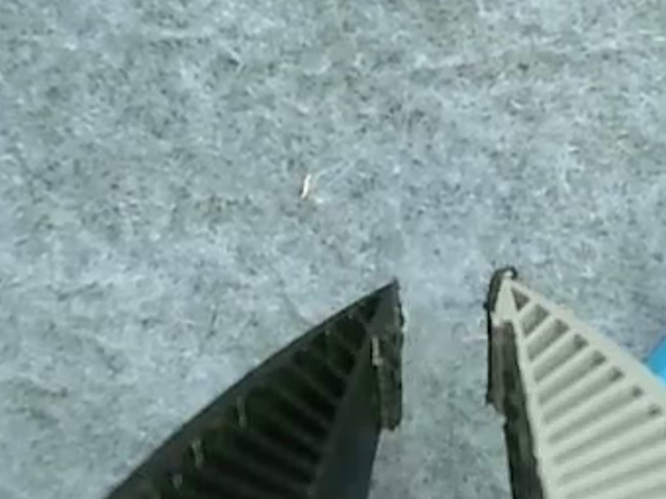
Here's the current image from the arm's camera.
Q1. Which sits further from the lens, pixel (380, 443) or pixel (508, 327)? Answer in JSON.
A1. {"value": "pixel (380, 443)"}

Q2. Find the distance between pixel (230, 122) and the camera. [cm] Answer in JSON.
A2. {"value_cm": 13.9}

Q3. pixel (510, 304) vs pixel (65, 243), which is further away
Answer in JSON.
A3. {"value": "pixel (65, 243)"}

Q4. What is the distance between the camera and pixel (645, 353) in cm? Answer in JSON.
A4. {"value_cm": 13.8}

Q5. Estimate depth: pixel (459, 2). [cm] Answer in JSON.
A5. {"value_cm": 12.9}

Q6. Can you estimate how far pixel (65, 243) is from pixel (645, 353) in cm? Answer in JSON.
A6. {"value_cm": 9.4}

